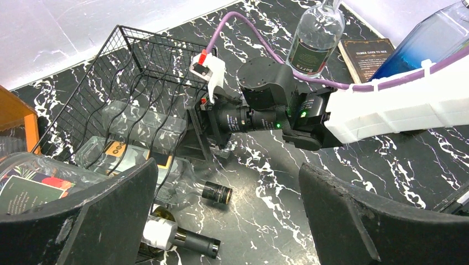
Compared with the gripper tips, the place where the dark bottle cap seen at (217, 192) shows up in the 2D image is lower.
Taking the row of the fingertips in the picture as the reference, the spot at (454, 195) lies below it.
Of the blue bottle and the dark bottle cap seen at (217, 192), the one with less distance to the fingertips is the dark bottle cap.
